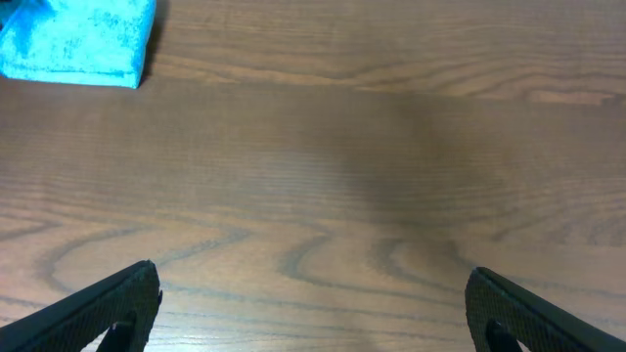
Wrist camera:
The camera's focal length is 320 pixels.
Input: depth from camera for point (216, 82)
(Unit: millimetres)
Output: about 380 millimetres
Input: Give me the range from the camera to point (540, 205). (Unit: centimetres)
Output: about 35.5 centimetres
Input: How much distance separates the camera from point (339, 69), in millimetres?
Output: about 397 millimetres
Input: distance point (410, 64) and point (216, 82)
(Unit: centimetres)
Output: about 24.4 centimetres
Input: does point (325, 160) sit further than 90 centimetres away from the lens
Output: no
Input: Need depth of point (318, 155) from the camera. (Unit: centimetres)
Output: about 35.8 centimetres
